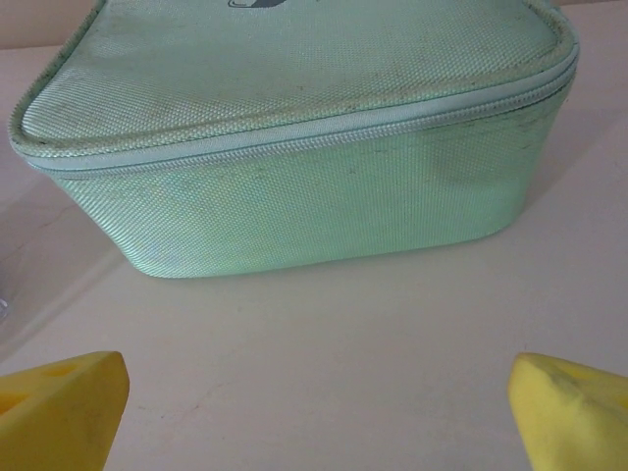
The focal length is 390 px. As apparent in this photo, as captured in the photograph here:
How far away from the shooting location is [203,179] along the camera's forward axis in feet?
0.471

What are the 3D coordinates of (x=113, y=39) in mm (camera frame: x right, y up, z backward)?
(-102, 101, -196)

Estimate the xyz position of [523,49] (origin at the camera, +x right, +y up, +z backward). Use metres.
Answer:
(0.074, 0.066, -0.134)

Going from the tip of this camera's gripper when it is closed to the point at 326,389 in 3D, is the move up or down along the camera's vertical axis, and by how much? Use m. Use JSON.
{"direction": "down", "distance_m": 0.030}

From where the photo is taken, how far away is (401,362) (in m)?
0.161

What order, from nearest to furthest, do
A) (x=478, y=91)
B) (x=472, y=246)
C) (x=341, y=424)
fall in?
1. (x=478, y=91)
2. (x=341, y=424)
3. (x=472, y=246)

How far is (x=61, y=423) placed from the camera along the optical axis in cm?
7.2

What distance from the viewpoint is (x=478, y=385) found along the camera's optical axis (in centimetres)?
15.1

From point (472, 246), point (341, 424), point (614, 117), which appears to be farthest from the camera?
point (614, 117)

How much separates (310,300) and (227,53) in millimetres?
118

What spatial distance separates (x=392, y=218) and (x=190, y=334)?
0.358 ft

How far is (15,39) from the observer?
0.474 m

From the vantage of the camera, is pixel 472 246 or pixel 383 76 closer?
pixel 383 76

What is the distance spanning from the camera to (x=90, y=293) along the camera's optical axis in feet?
0.686

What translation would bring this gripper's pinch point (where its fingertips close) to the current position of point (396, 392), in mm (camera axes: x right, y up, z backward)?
(33, -30, -60)

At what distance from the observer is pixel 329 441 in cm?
14.7

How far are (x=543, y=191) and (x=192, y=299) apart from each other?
0.642ft

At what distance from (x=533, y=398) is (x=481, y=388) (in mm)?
73

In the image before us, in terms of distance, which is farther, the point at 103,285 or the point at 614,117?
the point at 614,117

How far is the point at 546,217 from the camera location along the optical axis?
199 mm

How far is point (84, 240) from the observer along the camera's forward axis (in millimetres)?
235

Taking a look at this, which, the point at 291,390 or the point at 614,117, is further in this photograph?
the point at 614,117

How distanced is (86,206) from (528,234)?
206 mm

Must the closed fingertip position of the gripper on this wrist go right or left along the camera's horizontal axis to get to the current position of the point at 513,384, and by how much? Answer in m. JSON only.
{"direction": "right", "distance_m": 0.047}

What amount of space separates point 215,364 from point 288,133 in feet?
0.354

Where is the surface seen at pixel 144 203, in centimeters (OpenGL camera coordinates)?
(-6.7, 1.3, -15.5)

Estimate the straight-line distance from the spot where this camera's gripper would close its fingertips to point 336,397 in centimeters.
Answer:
7.1
